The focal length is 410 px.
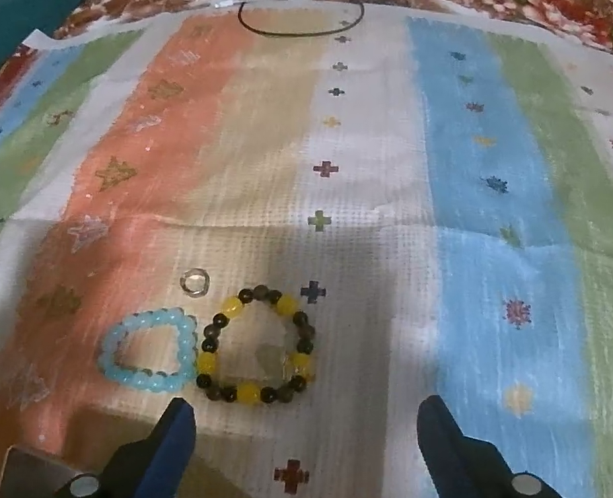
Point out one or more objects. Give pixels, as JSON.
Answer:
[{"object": "light blue bead bracelet", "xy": [147, 354]}, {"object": "small clear ring", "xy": [195, 281]}, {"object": "yellow-and-dark bead bracelet", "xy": [256, 345]}]

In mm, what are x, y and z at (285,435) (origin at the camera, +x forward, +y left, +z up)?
(212, 12, -104)

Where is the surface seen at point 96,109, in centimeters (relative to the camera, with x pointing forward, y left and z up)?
(41.2, 24.3, 17.1)

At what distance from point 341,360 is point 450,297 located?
0.267 feet

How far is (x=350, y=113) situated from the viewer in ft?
1.210

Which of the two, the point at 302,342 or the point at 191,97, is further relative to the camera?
the point at 191,97

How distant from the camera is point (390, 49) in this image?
1.459 feet

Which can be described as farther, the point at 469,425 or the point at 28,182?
the point at 28,182

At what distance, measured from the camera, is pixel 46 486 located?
0.165m

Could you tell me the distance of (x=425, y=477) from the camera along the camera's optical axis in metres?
0.188

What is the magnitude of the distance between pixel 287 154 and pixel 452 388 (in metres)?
0.226

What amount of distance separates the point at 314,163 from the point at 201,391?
19.9 centimetres

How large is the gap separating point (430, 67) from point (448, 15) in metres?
0.191

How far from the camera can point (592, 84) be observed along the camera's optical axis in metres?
0.429

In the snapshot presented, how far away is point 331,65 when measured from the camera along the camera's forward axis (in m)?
0.423

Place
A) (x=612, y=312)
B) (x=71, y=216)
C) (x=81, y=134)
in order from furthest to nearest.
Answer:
(x=81, y=134)
(x=71, y=216)
(x=612, y=312)

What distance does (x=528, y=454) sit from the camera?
7.51 inches

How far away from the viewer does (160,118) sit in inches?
15.14
